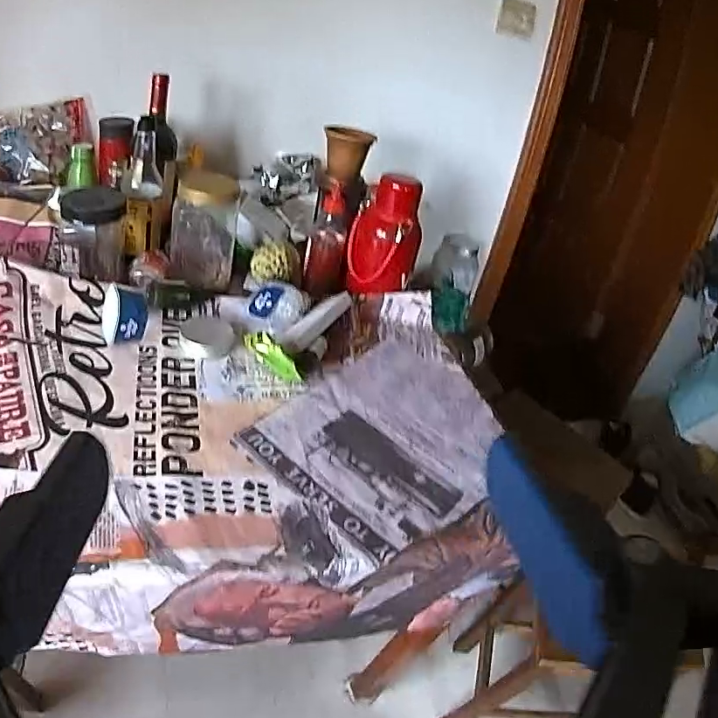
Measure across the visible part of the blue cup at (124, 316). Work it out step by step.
Physical size ~ 6.7 cm
Edges: (124, 286), (124, 341)
Size in pixels = 341 - 286 = 55 px
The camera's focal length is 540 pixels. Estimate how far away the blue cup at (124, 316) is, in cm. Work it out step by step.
Depth = focal length * physical size / size in pixels = 540 * 6.7 / 55 = 65.8 cm
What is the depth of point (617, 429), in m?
1.59
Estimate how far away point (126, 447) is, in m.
0.51
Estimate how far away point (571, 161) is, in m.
1.80
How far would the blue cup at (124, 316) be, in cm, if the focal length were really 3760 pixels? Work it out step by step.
Depth = focal length * physical size / size in pixels = 3760 * 6.7 / 55 = 458.0 cm
